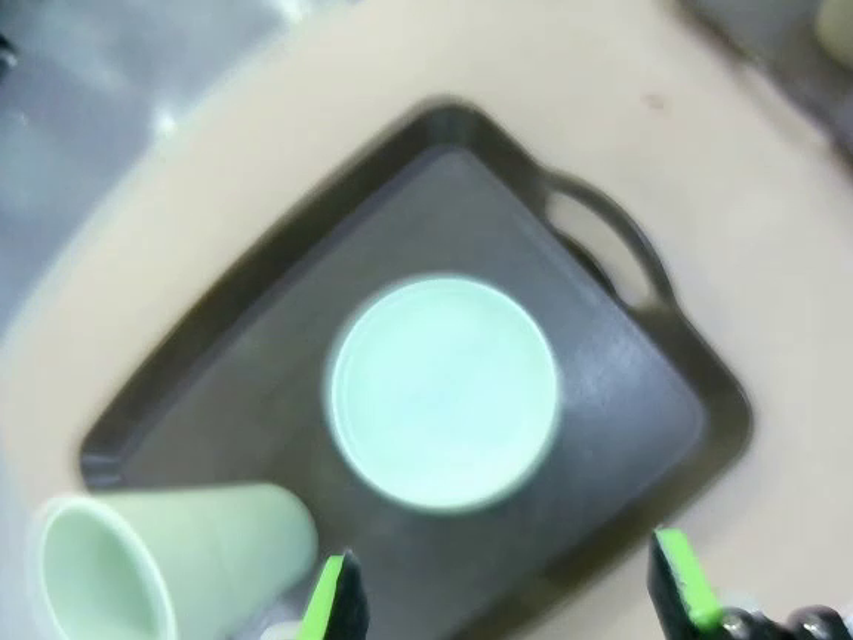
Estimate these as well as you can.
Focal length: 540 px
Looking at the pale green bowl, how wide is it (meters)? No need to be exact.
It measures about 0.11 m.
